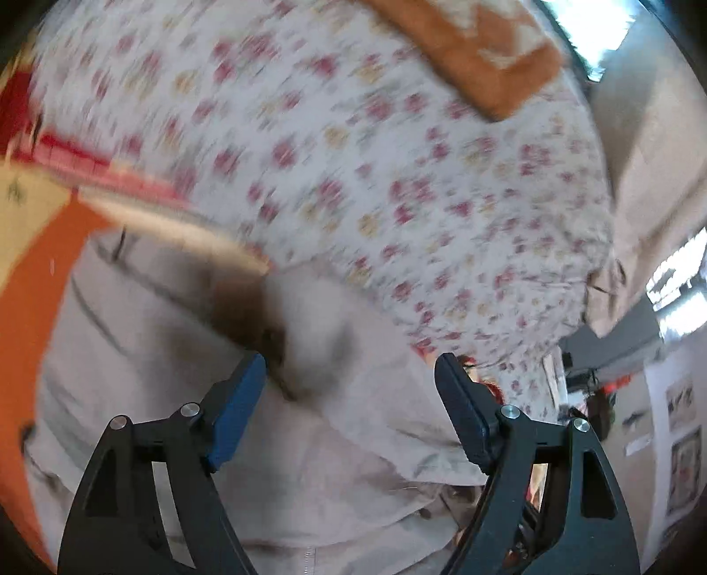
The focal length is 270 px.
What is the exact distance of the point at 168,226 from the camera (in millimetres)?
218

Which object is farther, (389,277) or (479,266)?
(479,266)

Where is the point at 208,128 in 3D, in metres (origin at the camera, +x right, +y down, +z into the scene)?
(-0.136, -0.154, 0.202)

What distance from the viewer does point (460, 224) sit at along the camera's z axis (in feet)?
1.122

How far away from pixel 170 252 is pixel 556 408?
33.35 inches

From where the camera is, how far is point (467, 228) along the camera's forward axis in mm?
349

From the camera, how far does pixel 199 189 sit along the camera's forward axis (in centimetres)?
22.7

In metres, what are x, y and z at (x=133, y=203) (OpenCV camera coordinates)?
(-0.211, -0.084, 0.193)

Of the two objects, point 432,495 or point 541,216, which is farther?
point 541,216

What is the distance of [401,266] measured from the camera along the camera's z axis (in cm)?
33.2

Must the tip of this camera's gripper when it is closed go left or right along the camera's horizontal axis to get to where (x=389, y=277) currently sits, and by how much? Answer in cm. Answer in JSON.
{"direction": "right", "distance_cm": 4.8}

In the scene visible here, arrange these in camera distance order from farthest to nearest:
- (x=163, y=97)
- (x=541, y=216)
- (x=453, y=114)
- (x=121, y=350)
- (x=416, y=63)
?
1. (x=541, y=216)
2. (x=453, y=114)
3. (x=416, y=63)
4. (x=163, y=97)
5. (x=121, y=350)

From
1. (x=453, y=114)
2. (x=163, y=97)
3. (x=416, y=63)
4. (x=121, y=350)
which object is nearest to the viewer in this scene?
(x=121, y=350)

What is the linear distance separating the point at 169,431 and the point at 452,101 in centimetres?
36.8

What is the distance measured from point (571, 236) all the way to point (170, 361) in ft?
2.047

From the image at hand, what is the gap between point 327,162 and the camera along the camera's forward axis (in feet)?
0.833

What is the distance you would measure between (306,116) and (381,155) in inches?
3.59

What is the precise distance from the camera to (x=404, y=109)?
0.818 ft

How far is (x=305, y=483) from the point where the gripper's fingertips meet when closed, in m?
0.105

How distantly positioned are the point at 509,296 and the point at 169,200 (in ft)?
1.741

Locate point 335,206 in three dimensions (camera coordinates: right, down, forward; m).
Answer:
(-0.015, -0.087, 0.276)

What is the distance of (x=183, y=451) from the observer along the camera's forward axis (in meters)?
0.055

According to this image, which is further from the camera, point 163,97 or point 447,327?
point 447,327

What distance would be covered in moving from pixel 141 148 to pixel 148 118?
0.032 m

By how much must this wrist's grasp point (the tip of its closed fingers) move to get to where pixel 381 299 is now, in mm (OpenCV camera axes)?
(40, -22, 214)

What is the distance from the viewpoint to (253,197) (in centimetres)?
24.8

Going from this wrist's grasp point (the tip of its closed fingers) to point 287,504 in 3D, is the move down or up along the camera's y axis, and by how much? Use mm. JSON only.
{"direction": "down", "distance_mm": 103}
